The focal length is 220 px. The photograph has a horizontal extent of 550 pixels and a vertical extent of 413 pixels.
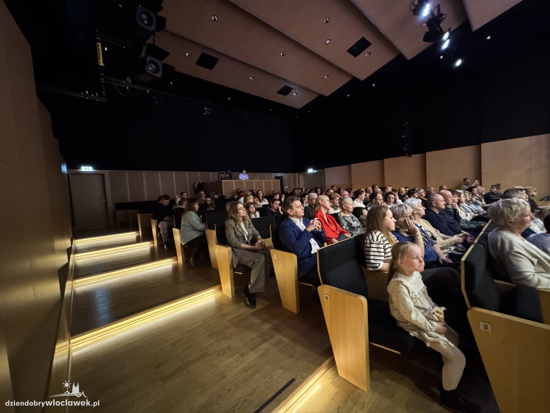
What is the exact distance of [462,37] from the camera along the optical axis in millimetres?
6574

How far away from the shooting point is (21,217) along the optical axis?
1369 mm

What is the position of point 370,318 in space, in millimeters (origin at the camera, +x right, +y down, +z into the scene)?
(678, 796, 1574)

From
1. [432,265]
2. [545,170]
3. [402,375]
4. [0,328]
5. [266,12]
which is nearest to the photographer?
[0,328]

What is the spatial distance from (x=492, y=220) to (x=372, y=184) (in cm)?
984

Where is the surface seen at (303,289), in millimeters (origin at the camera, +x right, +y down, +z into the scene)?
(390, 1126, 3004)

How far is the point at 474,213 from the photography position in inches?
178

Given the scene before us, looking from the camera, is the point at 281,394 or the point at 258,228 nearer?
the point at 281,394

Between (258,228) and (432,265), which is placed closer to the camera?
(432,265)

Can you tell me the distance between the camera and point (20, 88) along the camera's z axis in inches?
63.6

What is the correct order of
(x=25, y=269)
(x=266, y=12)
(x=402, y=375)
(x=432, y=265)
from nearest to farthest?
(x=25, y=269) < (x=402, y=375) < (x=432, y=265) < (x=266, y=12)

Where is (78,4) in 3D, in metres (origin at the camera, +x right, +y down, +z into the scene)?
(-2.95, -3.03, 3.33)

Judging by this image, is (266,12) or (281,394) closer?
(281,394)

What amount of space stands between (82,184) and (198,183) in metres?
3.88

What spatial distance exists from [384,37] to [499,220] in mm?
7047

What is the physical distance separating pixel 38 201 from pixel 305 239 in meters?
2.40

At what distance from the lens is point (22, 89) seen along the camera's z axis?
1.68 metres

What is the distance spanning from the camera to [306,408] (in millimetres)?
1396

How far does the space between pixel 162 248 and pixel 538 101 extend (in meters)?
11.8

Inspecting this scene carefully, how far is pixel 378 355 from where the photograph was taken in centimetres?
178

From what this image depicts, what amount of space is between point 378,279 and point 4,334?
234cm

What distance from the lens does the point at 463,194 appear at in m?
5.08

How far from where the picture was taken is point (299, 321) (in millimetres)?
2256
